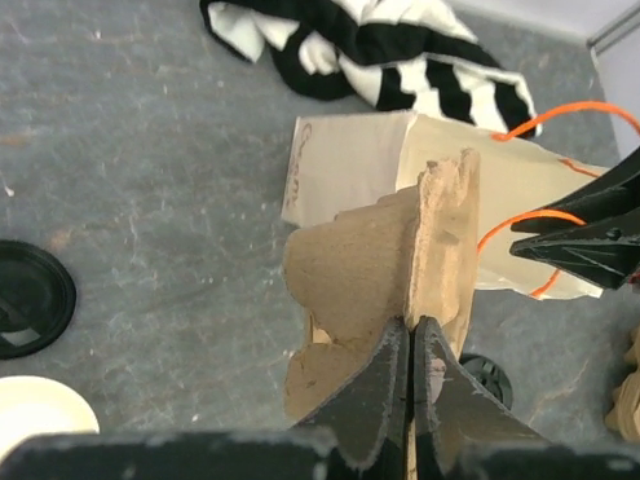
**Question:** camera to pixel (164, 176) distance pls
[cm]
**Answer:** 59.8

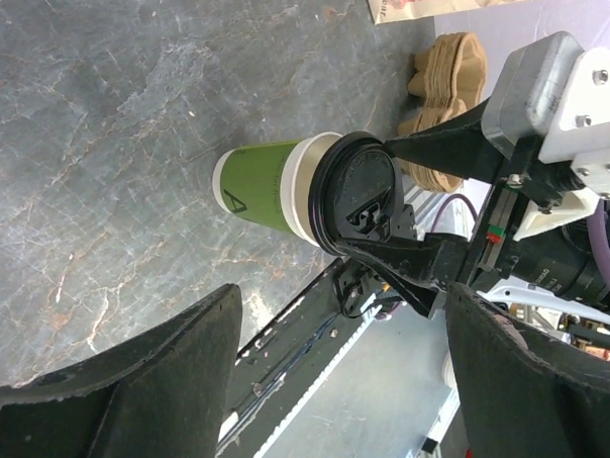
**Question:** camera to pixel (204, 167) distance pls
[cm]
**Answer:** 38.3

